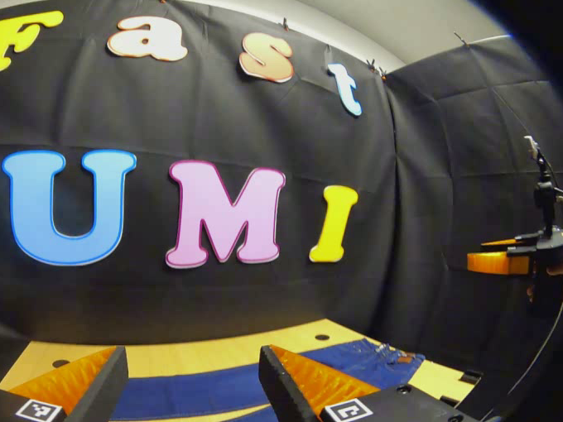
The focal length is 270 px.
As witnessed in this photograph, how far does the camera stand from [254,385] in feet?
1.805

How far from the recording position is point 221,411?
0.422 m

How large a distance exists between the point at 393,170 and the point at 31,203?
1.254 meters

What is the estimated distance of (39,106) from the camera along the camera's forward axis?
15.82 inches

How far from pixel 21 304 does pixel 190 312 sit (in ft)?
1.683

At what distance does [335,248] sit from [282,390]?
898mm

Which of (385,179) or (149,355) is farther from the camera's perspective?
(385,179)

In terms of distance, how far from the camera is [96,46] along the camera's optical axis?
0.453 metres

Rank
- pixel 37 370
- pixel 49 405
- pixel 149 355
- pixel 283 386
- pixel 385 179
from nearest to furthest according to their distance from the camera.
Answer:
pixel 49 405, pixel 283 386, pixel 37 370, pixel 149 355, pixel 385 179

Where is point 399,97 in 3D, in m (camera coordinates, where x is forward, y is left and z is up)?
(1.026, -0.584, 0.577)

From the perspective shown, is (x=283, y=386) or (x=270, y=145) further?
(x=270, y=145)

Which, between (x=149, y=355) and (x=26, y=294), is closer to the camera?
(x=26, y=294)

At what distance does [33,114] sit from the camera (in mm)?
396

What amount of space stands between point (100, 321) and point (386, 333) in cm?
120.7

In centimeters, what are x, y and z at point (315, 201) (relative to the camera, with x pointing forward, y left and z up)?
(87.8, -11.4, 3.6)

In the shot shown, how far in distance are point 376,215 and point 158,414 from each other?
1037 mm

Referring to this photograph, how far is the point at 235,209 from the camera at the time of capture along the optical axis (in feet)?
2.382

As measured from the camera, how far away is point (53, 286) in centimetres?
47.4

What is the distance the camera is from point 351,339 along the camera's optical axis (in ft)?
2.820

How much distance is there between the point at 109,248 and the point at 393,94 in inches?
50.89

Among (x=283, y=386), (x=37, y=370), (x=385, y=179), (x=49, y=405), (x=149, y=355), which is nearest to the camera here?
(x=49, y=405)

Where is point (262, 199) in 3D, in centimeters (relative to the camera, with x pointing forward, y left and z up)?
(76.9, 5.2, 3.9)

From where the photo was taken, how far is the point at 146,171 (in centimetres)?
58.4
